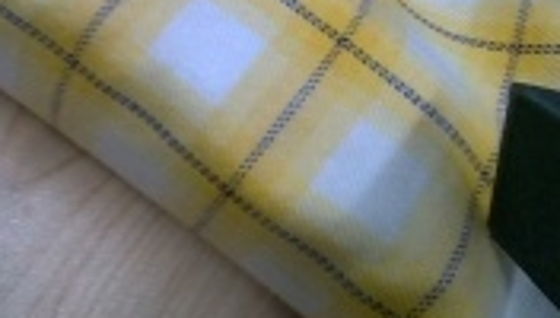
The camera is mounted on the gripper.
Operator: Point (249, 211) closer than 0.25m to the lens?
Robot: Yes.
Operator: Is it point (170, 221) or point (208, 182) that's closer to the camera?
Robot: Point (208, 182).
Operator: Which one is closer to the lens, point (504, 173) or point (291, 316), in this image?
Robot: Point (504, 173).
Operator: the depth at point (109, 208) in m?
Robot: About 0.120m.
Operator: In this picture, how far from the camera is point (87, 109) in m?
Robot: About 0.104m.
